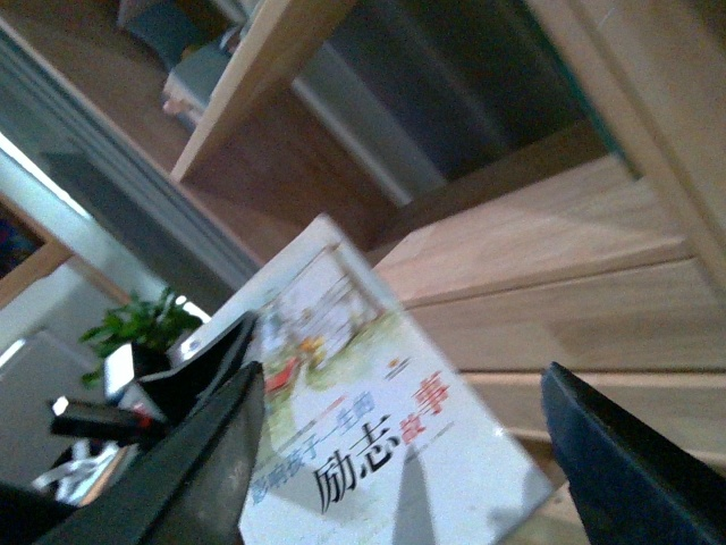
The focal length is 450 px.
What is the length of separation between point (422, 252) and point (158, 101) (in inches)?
19.69

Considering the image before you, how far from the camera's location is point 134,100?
0.72 meters

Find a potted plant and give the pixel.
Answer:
(136, 324)

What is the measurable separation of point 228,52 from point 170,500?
0.76m

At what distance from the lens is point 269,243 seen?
0.81m

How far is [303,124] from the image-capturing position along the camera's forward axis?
882 millimetres

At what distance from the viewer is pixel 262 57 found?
1.548 feet

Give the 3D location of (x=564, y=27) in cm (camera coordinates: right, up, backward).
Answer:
(12.1, 15.0, -26.8)

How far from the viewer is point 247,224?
0.79 m

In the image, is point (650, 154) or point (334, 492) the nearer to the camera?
point (334, 492)

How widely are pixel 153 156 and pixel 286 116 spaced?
0.861ft

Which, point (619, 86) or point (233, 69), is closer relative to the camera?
point (619, 86)

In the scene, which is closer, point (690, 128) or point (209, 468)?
point (209, 468)

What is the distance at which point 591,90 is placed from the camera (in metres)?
0.29

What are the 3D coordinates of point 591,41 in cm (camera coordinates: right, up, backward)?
(13.6, 14.1, -26.7)

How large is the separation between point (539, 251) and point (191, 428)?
1.483ft

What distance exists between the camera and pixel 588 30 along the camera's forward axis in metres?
0.26

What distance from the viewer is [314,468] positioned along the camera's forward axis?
0.21 metres
